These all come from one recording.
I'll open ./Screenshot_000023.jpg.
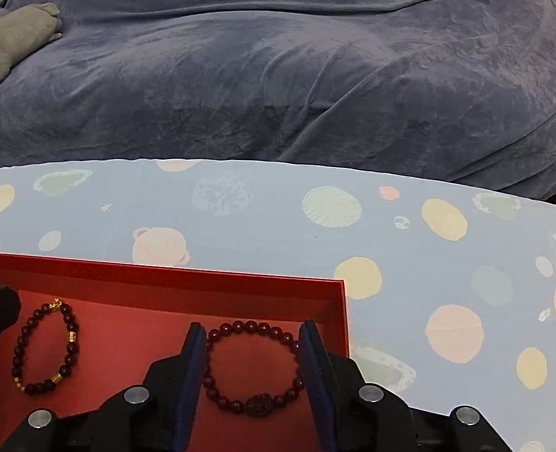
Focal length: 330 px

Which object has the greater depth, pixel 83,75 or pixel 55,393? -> Pixel 83,75
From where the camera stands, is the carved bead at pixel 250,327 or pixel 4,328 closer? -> Pixel 4,328
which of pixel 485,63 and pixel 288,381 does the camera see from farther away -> Pixel 485,63
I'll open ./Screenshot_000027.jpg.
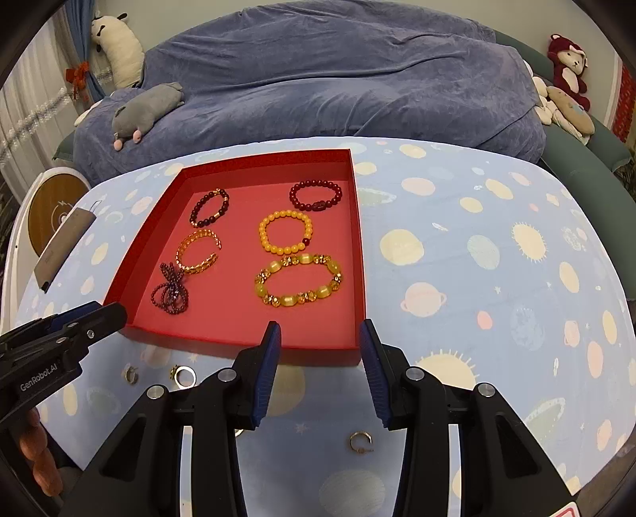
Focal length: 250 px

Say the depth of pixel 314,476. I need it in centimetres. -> ~13.4 cm
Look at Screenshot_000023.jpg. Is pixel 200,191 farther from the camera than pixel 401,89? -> No
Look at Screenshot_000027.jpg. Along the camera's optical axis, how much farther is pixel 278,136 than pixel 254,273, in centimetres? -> ~51.9 cm
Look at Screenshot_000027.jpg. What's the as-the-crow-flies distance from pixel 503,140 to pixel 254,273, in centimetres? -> ~103.0 cm
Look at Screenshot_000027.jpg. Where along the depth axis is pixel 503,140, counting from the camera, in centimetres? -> ~66.8 cm
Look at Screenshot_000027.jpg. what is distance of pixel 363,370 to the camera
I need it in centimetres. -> ~18.2 cm
